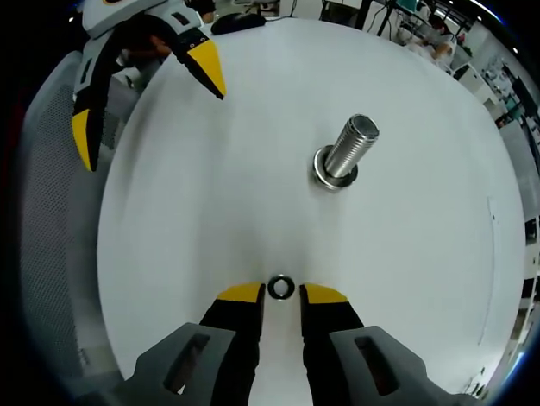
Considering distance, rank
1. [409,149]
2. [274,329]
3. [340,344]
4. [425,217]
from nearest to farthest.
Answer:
1. [340,344]
2. [274,329]
3. [425,217]
4. [409,149]

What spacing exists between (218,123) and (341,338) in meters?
0.182

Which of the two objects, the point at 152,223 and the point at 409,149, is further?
the point at 409,149

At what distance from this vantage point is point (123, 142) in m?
0.159

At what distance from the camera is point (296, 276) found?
123 mm

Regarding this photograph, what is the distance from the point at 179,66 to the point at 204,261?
0.915 feet

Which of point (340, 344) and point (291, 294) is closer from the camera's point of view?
point (340, 344)

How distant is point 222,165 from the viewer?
0.482 feet

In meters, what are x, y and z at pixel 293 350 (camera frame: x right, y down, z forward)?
(0.017, 0.113, 0.107)

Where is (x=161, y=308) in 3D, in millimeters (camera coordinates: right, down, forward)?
(-91, 88, 114)

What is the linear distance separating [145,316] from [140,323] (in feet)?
0.043

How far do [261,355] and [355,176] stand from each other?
0.157m

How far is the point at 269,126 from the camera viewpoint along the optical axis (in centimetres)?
15.8

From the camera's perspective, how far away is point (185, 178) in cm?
14.4

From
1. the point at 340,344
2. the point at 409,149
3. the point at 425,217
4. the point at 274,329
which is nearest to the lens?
the point at 340,344

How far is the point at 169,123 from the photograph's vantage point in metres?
0.163

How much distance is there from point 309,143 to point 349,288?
0.125 metres

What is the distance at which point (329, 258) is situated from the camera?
0.415 feet

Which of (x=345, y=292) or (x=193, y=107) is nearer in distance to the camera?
(x=345, y=292)

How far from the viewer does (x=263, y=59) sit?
0.192m

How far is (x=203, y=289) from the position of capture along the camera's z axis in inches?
4.74

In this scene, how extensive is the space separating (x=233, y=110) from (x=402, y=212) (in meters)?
0.190

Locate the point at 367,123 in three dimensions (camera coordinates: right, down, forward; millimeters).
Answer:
(52, -42, 81)
